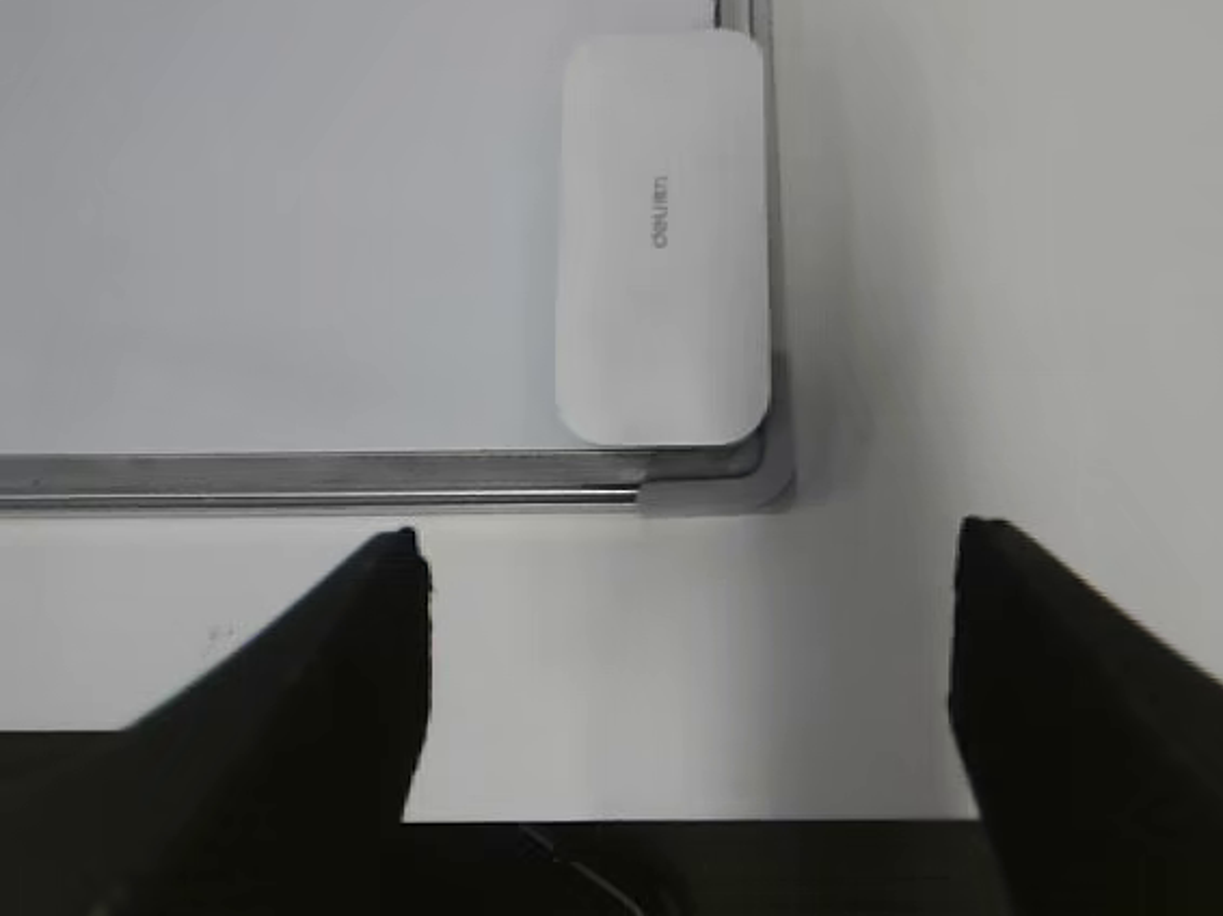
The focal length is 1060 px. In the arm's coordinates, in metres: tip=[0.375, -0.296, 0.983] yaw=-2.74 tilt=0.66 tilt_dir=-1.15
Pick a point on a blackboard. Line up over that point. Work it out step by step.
Blackboard: pixel (325, 176)
Going straight down, the gripper lands at: (687, 612)
Gap right in the image ≈ -0.116 m
Gap up in the image ≈ 0.142 m
Image right, in the arm's axes = (cos(yaw), sin(yaw)) = (cos(-2.74), sin(-2.74)) = (-0.920, -0.391)
Image up, in the arm's axes = (-sin(yaw), cos(yaw)) = (0.391, -0.920)
Move = gap right × image right + gap up × image up = -0.116 × (-0.920, -0.391) + 0.142 × (0.391, -0.920) = (0.162, -0.085) m
New position = tip + move = (0.375, -0.296) + (0.162, -0.085) = (0.537, -0.381) m
Distance to move = √(0.162² + (-0.085)²) = 0.183 m
Lined up before the move (within 0.02 m)? 0.183 ≥ 0.02, so no
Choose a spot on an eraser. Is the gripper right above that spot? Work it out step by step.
Eraser: pixel (664, 236)
Going straight down, the gripper lands at: (687, 612)
Gap right in the image ≈ -0.005 m
Gap up in the image ≈ 0.106 m
Image right, in the arm's axes = (cos(yaw), sin(yaw)) = (cos(-2.74), sin(-2.74)) = (-0.920, -0.391)
Image up, in the arm's axes = (-sin(yaw), cos(yaw)) = (0.391, -0.920)
Move = gap right × image right + gap up × image up = -0.005 × (-0.920, -0.391) + 0.106 × (0.391, -0.920) = (0.046, -0.096) m
New position = tip + move = (0.375, -0.296) + (0.046, -0.096) = (0.421, -0.392) m
Distance to move = √(0.046² + (-0.096)²) = 0.106 m
Lined up (within 0.02 m)? 0.106 ≥ 0.02, so no
